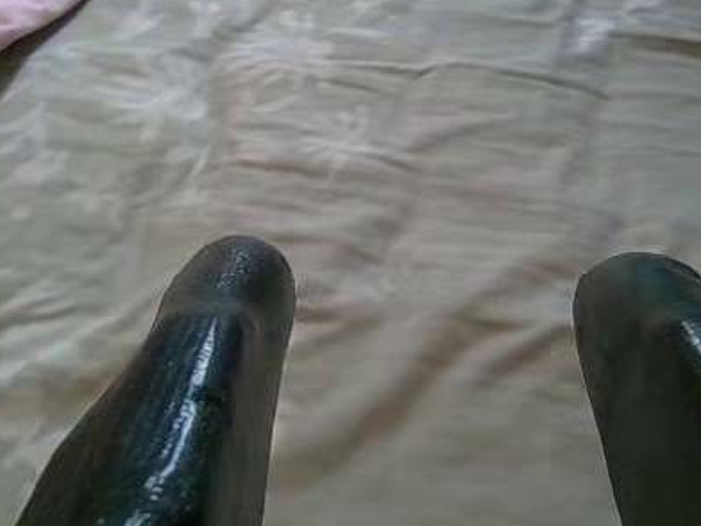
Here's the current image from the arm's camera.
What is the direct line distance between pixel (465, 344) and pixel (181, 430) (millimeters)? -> Approximately 348 mm
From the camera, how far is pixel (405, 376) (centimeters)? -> Approximately 38.5 cm
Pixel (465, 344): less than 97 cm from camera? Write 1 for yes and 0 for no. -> 1
